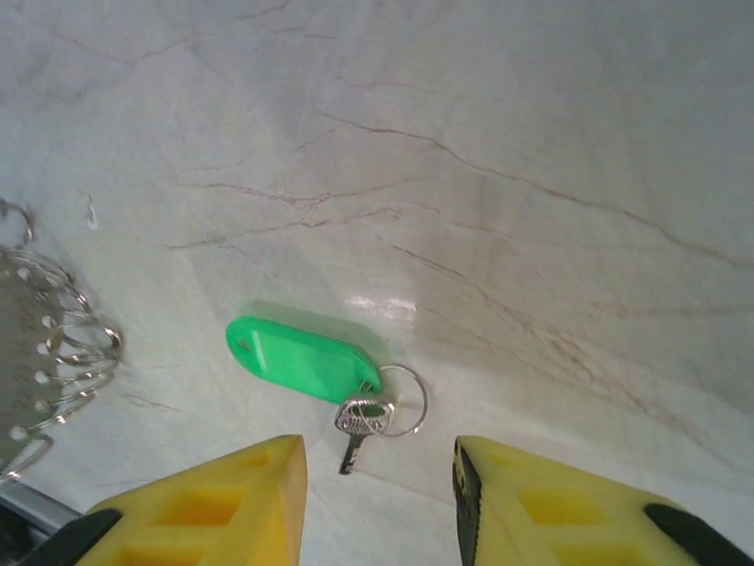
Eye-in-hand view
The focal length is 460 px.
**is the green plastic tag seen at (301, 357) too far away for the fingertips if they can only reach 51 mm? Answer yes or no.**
No.

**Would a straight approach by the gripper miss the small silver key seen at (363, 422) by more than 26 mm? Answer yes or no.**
No.

